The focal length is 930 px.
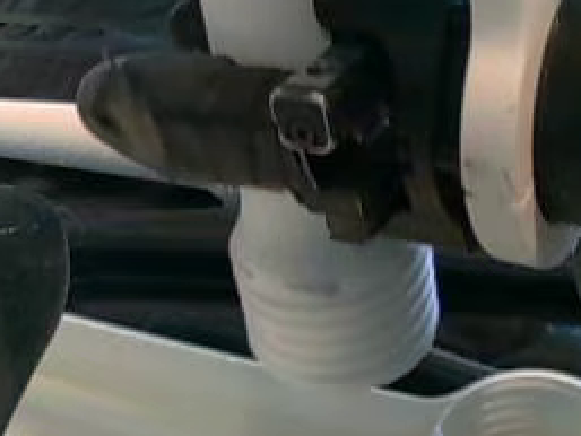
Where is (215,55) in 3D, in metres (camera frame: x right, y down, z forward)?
(-0.016, -0.034, 0.191)

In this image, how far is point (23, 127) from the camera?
1.733 feet

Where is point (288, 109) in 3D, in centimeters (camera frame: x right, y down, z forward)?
(0.0, -1.9, 15.8)

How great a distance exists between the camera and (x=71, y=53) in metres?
0.696

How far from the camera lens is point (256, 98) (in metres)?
0.172

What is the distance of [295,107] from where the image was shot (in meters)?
0.156

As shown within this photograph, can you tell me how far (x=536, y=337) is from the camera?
32.3 centimetres

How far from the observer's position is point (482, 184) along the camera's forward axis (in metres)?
0.162

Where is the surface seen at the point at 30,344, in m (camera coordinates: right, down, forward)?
(-0.025, 0.012, 0.090)

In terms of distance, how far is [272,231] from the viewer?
21.2 centimetres

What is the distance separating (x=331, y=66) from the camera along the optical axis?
0.158 meters

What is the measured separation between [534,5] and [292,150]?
0.160ft

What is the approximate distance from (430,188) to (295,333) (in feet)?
0.258

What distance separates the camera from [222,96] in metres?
0.182
